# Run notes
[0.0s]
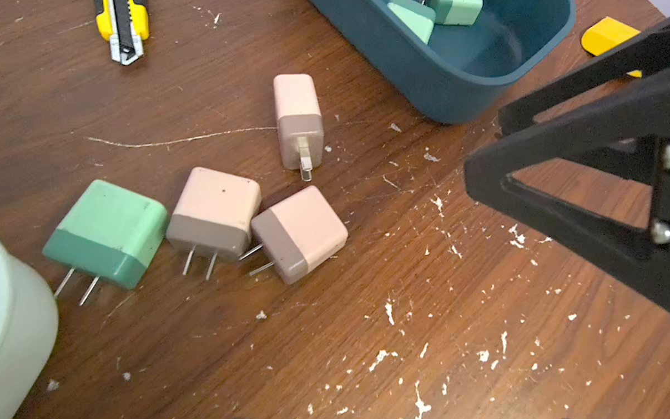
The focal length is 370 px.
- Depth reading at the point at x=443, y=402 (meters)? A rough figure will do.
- Around 0.23 m.
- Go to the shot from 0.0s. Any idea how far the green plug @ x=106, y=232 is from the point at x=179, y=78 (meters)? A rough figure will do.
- Roughly 0.12 m.
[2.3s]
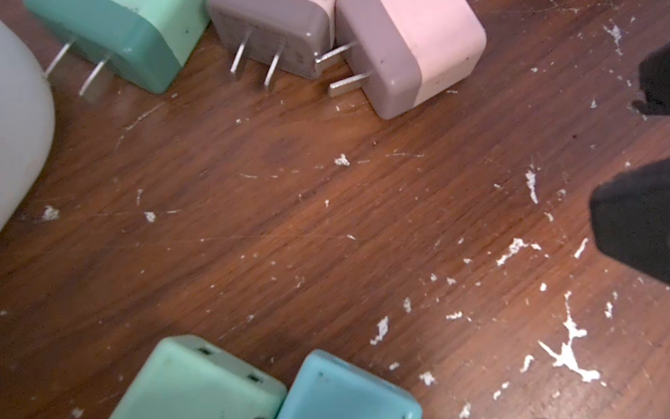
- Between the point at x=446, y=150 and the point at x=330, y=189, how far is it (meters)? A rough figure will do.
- That's roughly 0.05 m.
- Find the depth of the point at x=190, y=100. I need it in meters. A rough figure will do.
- Close to 0.16 m.
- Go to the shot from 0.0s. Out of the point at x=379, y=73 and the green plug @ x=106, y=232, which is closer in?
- That would be the green plug @ x=106, y=232.
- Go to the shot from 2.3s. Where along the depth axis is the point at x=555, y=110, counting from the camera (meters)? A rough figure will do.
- I'd say 0.16 m.
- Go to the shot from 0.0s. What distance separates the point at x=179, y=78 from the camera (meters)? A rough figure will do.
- Estimated at 0.29 m.
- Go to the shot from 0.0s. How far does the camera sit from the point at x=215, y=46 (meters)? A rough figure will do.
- It's about 0.31 m away.
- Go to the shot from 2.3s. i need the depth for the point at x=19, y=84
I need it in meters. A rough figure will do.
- Looks like 0.13 m.
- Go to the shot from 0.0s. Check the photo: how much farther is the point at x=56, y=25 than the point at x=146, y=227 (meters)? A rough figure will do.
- The point at x=56, y=25 sits 0.07 m further back.
